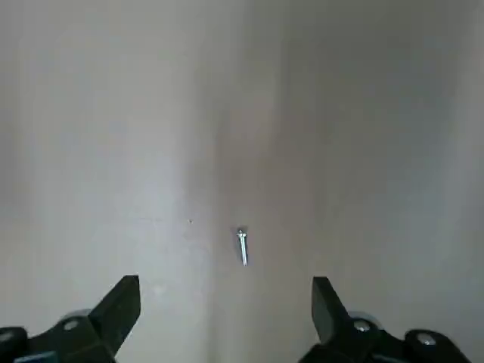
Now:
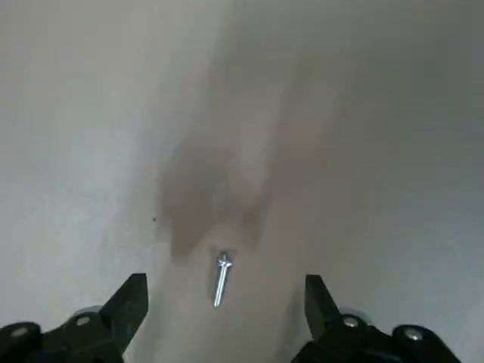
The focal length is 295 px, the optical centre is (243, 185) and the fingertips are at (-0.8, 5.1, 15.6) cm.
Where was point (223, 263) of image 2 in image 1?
[240, 235]
